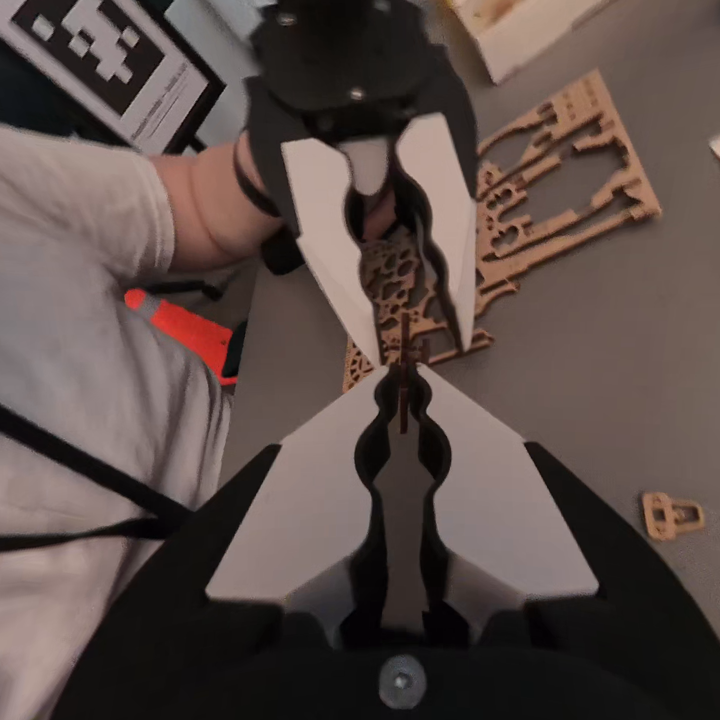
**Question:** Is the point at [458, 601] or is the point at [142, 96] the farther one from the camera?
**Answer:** the point at [142, 96]

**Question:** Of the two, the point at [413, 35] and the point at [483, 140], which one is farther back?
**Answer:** the point at [483, 140]

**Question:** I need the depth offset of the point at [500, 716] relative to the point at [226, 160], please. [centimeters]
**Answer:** roughly -35.3cm

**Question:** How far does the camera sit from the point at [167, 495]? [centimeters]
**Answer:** roughly 32.4cm

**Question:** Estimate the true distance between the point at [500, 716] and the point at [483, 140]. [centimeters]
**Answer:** roughly 32.4cm

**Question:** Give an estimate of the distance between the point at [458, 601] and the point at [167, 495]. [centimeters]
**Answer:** roughly 31.2cm

